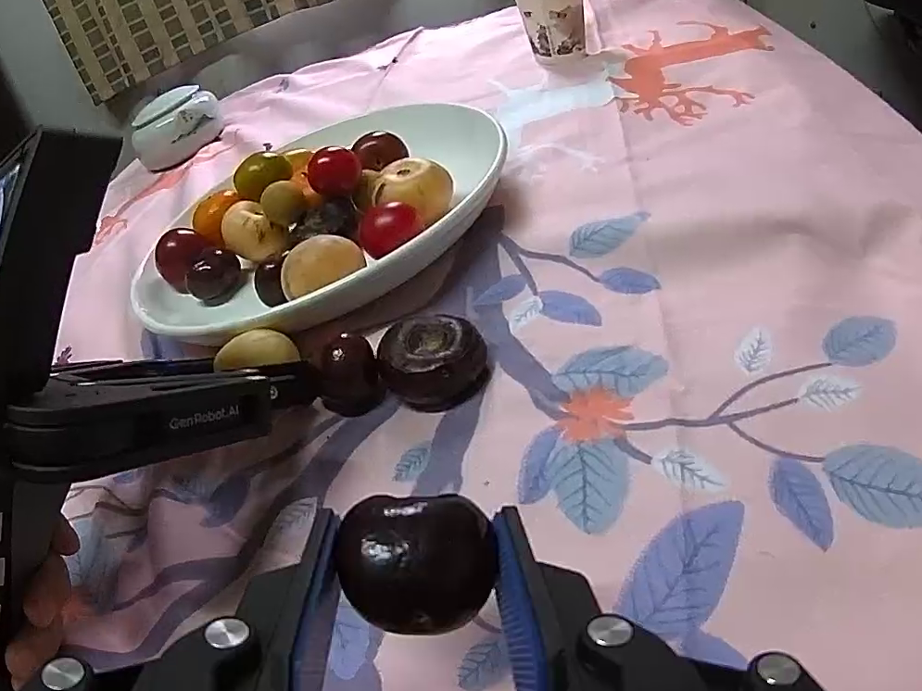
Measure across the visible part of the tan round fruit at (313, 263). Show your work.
Actual size ≈ 3.9 cm
Edges: (282, 279), (355, 243)
Size in pixels = √((355 − 282)² + (279 − 243)²) = 81 px
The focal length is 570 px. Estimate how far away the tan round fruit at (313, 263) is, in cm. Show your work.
Depth = focal length × actual size ÷ size in pixels = 570 × 3.9 ÷ 81 = 27.4 cm
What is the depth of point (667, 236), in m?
0.240
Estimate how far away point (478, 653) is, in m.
0.149
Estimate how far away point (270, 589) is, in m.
0.089
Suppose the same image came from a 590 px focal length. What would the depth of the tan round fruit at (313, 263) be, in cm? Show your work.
Depth = focal length × actual size ÷ size in pixels = 590 × 3.9 ÷ 81 = 28.4 cm
